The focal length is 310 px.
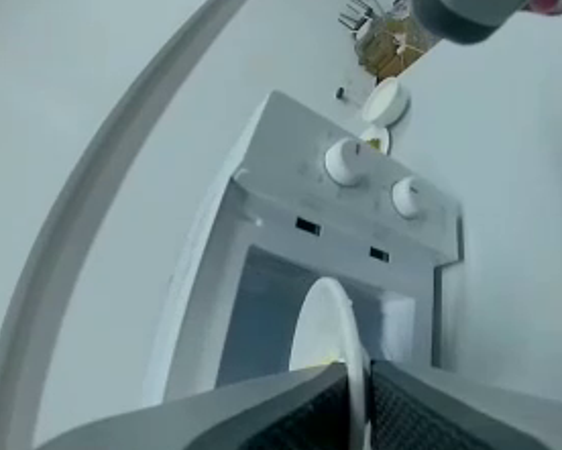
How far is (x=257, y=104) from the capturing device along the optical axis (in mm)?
1725

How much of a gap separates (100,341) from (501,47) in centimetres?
144.9

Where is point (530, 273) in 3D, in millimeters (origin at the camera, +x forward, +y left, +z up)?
(221, -225, -49)

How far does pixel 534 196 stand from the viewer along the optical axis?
0.239m

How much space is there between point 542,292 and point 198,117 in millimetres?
1616

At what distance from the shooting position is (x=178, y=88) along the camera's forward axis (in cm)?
155.3

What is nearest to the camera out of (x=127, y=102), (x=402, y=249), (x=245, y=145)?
(x=245, y=145)

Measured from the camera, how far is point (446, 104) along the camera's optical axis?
41.9 cm

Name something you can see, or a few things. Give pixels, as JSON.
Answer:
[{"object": "plate", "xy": [324, 322]}]

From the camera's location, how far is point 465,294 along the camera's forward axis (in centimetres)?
28.4

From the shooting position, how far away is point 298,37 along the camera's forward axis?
205.1cm

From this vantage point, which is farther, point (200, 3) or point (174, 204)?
point (200, 3)

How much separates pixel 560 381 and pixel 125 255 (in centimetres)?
137.1

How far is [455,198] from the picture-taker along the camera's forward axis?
343 millimetres

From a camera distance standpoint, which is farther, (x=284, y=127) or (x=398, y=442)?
(x=284, y=127)

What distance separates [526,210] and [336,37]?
8.272 feet

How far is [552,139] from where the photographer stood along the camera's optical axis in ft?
0.764

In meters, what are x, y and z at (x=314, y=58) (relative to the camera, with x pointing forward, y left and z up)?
(2.051, -0.196, 1.200)
